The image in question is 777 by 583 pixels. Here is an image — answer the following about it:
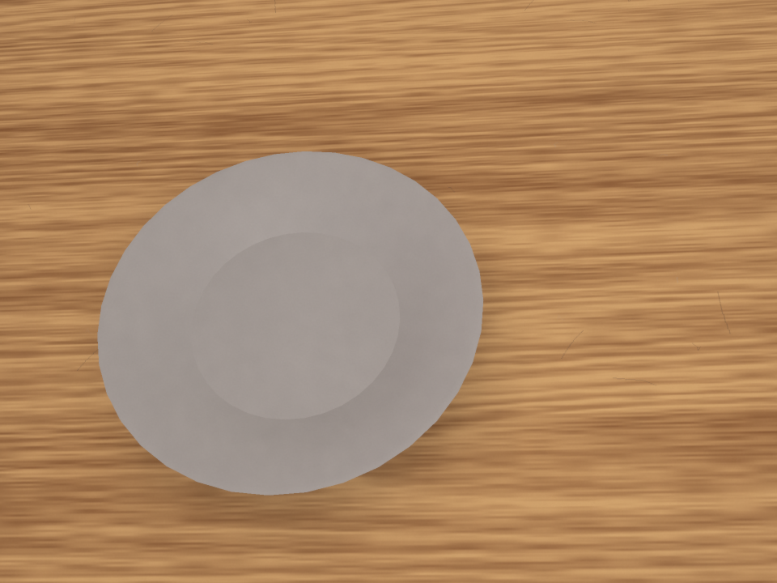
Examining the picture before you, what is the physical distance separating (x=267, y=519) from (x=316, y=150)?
191 mm

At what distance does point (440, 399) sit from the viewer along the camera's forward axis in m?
0.327

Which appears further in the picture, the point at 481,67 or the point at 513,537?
the point at 481,67

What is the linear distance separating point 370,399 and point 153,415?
0.297 feet

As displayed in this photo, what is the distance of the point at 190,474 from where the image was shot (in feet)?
1.048

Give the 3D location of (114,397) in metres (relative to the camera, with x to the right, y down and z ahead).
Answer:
(-0.115, 0.044, 0.339)

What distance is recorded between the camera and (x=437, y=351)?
344mm

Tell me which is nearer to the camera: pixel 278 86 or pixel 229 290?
pixel 229 290

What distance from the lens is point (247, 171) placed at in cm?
39.5

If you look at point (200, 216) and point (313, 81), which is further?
point (313, 81)

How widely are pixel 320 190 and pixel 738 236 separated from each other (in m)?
0.198

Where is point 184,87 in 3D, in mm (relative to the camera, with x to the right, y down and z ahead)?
(-114, -114, 453)

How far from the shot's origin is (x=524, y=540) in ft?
1.037

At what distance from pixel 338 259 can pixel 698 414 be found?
173 mm

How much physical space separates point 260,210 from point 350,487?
14.3cm

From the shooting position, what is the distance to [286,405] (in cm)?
34.8

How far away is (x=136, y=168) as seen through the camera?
427mm

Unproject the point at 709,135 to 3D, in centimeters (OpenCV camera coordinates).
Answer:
(16.1, -7.8, 40.6)

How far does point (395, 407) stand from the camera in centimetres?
33.4

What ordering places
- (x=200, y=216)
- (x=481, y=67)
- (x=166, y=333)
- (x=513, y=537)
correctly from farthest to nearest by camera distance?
(x=481, y=67), (x=200, y=216), (x=166, y=333), (x=513, y=537)

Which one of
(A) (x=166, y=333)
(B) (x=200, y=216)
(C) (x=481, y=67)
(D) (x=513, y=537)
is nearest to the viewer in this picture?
(D) (x=513, y=537)

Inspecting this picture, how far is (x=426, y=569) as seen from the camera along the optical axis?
0.314 meters

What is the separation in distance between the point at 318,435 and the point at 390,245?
0.319ft
